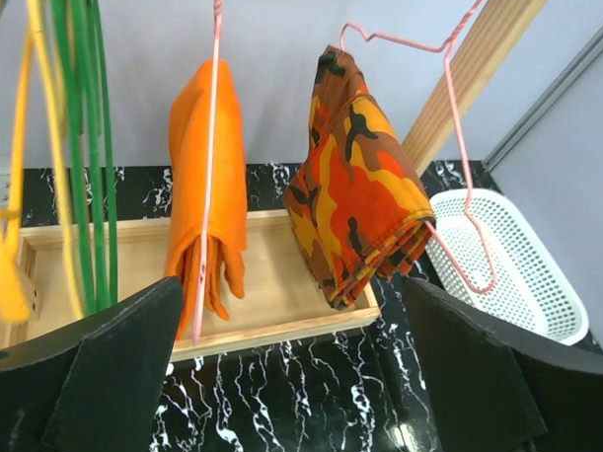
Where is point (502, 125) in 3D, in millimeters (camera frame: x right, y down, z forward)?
(508, -253, 969)

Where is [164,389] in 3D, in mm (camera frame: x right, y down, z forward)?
(-204, 243, 565)

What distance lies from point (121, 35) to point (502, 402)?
2.138 feet

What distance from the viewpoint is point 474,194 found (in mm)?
857

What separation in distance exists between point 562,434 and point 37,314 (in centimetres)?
67.9

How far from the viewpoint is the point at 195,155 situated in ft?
1.289

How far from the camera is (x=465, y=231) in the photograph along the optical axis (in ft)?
2.919

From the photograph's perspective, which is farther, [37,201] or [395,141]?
[37,201]

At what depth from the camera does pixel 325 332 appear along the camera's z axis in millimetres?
664

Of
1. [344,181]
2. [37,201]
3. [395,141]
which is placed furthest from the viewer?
[37,201]

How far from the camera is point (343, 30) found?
580mm

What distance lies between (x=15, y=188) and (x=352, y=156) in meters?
0.343

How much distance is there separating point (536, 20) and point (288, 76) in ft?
1.571

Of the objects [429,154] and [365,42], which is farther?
[365,42]

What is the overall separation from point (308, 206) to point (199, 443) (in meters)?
0.377

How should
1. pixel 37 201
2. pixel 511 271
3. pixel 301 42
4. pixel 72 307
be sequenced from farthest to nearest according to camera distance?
pixel 511 271 → pixel 37 201 → pixel 301 42 → pixel 72 307

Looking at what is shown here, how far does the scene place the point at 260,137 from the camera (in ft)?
2.642

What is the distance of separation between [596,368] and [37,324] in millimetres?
686

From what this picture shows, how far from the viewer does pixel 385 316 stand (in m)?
0.721

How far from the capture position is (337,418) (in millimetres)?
598

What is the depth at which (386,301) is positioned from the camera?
739 mm

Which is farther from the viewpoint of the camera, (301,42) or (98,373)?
(301,42)

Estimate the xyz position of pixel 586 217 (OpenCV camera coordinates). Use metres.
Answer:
(0.633, -0.019, 0.846)
